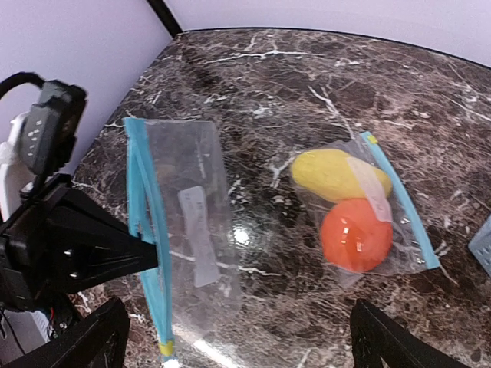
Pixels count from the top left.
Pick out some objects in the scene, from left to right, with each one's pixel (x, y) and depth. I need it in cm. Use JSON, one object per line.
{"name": "yellow toy fruit", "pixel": [327, 173], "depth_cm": 27.4}
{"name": "red toy tomato", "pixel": [352, 238], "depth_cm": 22.1}

